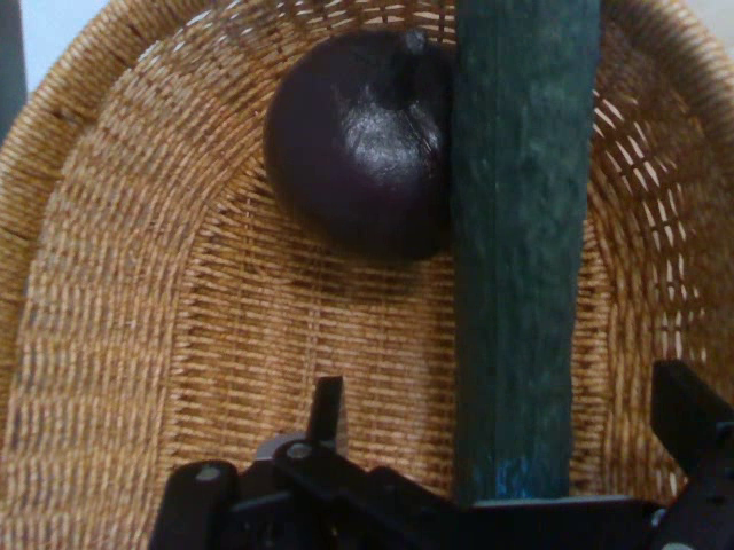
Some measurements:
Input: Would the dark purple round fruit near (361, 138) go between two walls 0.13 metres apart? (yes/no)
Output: yes
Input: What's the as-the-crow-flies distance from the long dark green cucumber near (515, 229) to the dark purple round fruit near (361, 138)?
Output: ~5.4 centimetres
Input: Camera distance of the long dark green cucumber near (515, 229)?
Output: It's 18.6 centimetres away.
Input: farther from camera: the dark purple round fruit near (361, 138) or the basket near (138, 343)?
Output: The basket is further.
